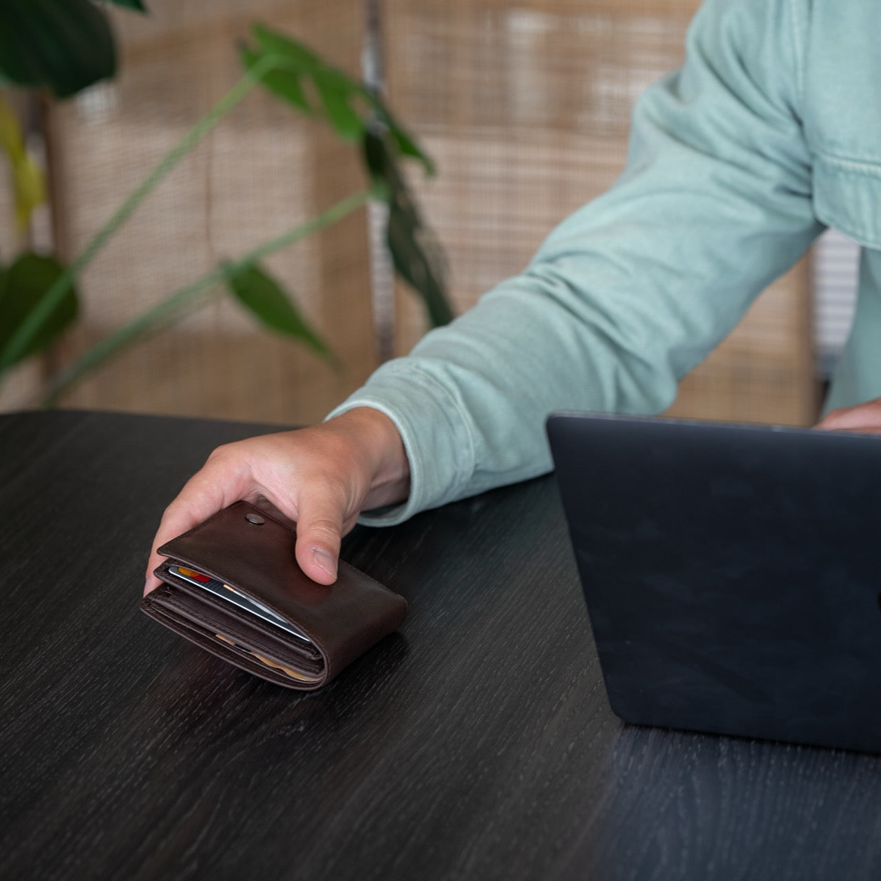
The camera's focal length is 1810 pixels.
Q1. The green plant leaf at pixel (408, 232) from the spot at pixel (497, 596), distance? Round it.
A1. Around 79cm, point to point.

Q2. Given the brown leather wallet and the green plant leaf at pixel (408, 232), return the one closer to the camera.
A2. The brown leather wallet, by the look of it.

Q3. Who's farther from the camera here, the spot at pixel (661, 546) or the spot at pixel (497, 596)?
A3. The spot at pixel (497, 596) is the more distant one.

Q4. I want to know how far the credit card at pixel (235, 598) is from the camera. Round it.
A4. It's 76cm away.

